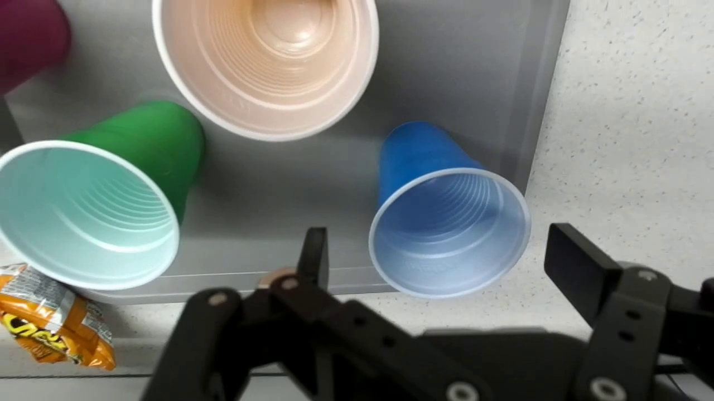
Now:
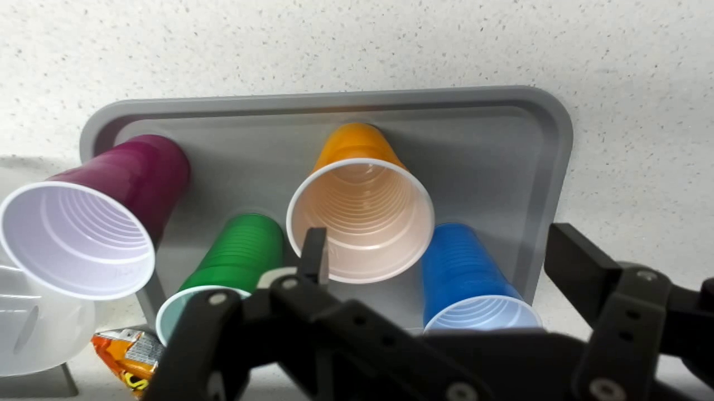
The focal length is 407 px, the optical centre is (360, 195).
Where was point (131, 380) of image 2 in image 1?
[13, 323]
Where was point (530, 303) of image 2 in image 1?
[514, 231]
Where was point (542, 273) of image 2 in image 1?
[529, 193]
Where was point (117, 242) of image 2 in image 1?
out of view
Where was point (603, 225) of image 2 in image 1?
[604, 129]
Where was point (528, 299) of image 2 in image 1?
[512, 226]
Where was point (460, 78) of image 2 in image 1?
out of view
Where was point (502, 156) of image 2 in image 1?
[482, 25]
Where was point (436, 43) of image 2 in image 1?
out of view
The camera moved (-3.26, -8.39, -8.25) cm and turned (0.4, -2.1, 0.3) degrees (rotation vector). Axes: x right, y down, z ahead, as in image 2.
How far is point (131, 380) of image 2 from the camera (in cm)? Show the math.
Same point in image 1: (13, 323)
Lens distortion: small
Without the rotation = (13, 323) rotated by (-0.4, 2.1, -0.3) degrees = (38, 324)
Disparity in x = 38 - 131 = -93 px
Pixels from centre = 38 - 360 = -322 px
Depth = (focal length × move right - pixels from centre × move ahead) / disparity = (407 × (-3.26) - (-322) × (-8.25)) / (-93) = (-1326.82 - 2656.5) / (-93) = -3983.32 / (-93) = 42.8 cm
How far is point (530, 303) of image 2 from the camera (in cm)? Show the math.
Same point in image 1: (514, 231)
Lens distortion: small
Without the rotation = (514, 231) rotated by (-0.4, 2.1, -0.3) degrees = (532, 234)
Disparity in y = 234 - 303 = -69 px
Pixels from centre = 234 - 195 = 39 px
Depth = (focal length × move down - pixels from centre × move ahead) / disparity = (407 × (-8.39) - 39 × (-8.25)) / (-69) = (-3414.73 - (-321.75)) / (-69) = -3092.98 / (-69) = 44.8 cm
